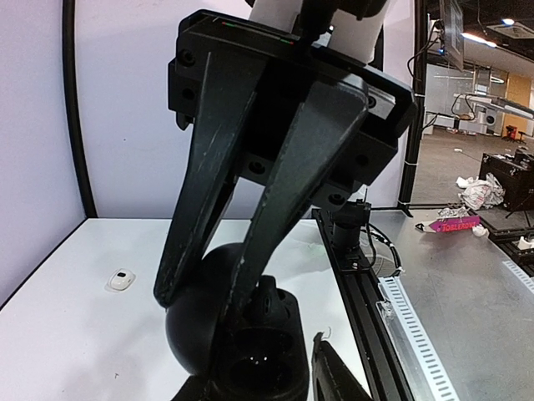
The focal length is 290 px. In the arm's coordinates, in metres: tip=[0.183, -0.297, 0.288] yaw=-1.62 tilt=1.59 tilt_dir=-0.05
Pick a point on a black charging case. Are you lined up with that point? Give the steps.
Black charging case: at (262, 354)
Where the gripper would land if lowered vertically: (267, 353)
Gap right in the picture: about 0.000 m
Gap up in the picture: about -0.015 m
Picture right, in the arm's axes = (cos(yaw), sin(yaw)) = (cos(-1.62), sin(-1.62)) = (-0.049, -0.999)
Picture up, in the arm's axes = (-sin(yaw), cos(yaw)) = (0.999, -0.049)
Move = gap right * picture right + gap up * picture up = 0.000 * (-0.049, -0.999) + (-0.015) * (0.999, -0.049) = (-0.015, 0.001) m
Target = tip + move = (0.183, -0.297) + (-0.015, 0.001) = (0.168, -0.296) m
Distance to move = sqrt((-0.015)^2 + 0.001^2) = 0.015 m
Lined up (within 0.02 m)? 0.015 < 0.02, so yes
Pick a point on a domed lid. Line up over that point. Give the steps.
Domed lid: at (190, 330)
Where the gripper would land if lowered vertically: (267, 353)
Gap right in the picture: about -0.017 m
Gap up in the picture: about -0.017 m (as if seen from straight overhead; perspective puts the point's pixel above the landing spot)
Picture right, in the arm's axes = (cos(yaw), sin(yaw)) = (cos(-1.62), sin(-1.62)) = (-0.049, -0.999)
Picture up, in the arm's axes = (-sin(yaw), cos(yaw)) = (0.999, -0.049)
Move = gap right * picture right + gap up * picture up = -0.017 * (-0.049, -0.999) + (-0.017) * (0.999, -0.049) = (-0.016, 0.018) m
Target = tip + move = (0.183, -0.297) + (-0.016, 0.018) = (0.167, -0.279) m
Distance to move = sqrt((-0.016)^2 + 0.018^2) = 0.024 m
Lined up to begin with (within 0.02 m)? 0.024 >= 0.02, so no
